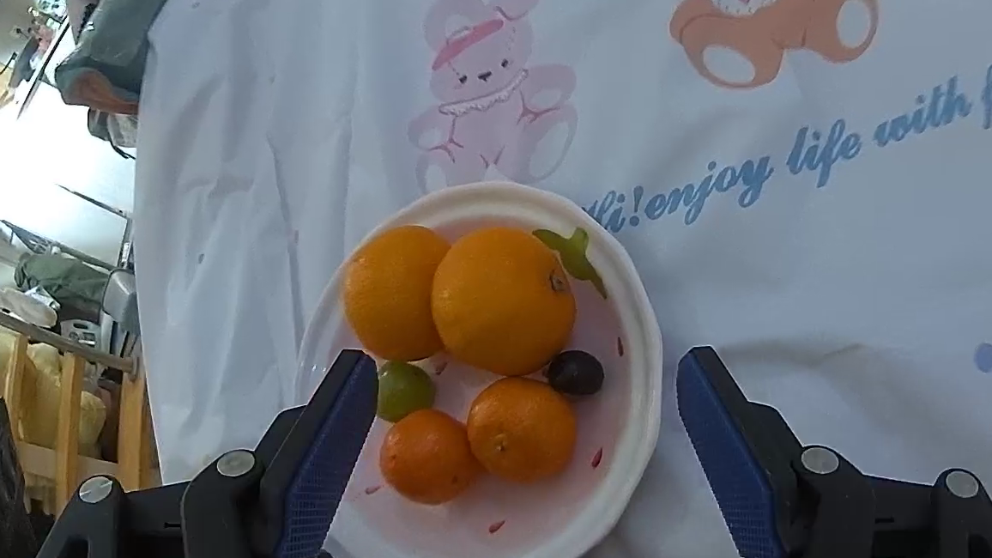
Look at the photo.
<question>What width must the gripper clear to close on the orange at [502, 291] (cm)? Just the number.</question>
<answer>5.8</answer>
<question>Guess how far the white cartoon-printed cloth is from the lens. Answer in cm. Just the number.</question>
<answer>19.3</answer>
